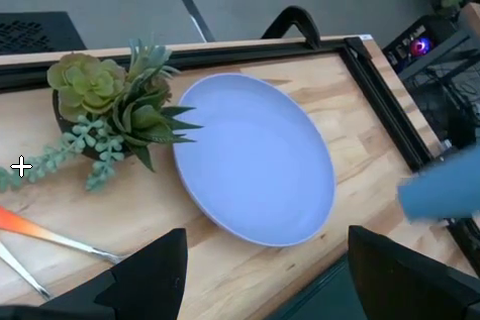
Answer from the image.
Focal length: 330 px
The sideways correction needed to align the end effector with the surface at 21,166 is 211 millimeters left.
